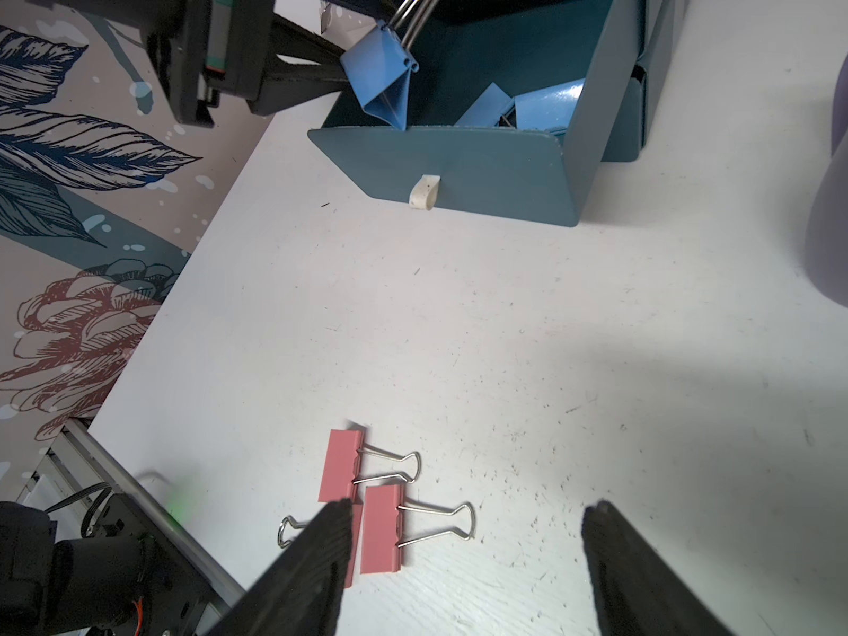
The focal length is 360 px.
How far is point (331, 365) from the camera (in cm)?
34.5
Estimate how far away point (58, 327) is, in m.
0.488
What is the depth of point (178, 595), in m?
0.299
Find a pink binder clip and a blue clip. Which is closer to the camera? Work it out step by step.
Pink binder clip: at (383, 497), depth ~ 26.0 cm
Blue clip: at (379, 64), depth ~ 18.4 cm
Depths: 18.4 < 26.0
Answer: blue clip
